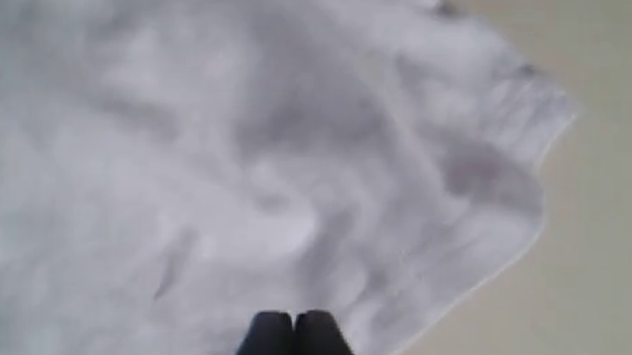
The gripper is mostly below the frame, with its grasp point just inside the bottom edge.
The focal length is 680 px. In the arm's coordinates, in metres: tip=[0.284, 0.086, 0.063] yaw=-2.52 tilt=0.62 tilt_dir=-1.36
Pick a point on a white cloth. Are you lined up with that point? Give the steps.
White cloth: at (159, 110)
Where the gripper would land, going straight down: (204, 336)
Gap right in the image: about -0.017 m
Gap up in the image: about 0.065 m
Image right, in the arm's axes = (cos(yaw), sin(yaw)) = (cos(-2.52), sin(-2.52)) = (-0.813, -0.582)
Image up, in the arm's axes = (-sin(yaw), cos(yaw)) = (0.582, -0.813)
Move = gap right * image right + gap up * image up = -0.017 * (-0.813, -0.582) + 0.065 * (0.582, -0.813) = (0.052, -0.043) m
New position = tip + move = (0.284, 0.086) + (0.052, -0.043) = (0.336, 0.043) m
Length of the move = sqrt(0.052^2 + (-0.043)^2) = 0.067 m
Lined up (within 0.02 m)? 0.067 >= 0.02, so no
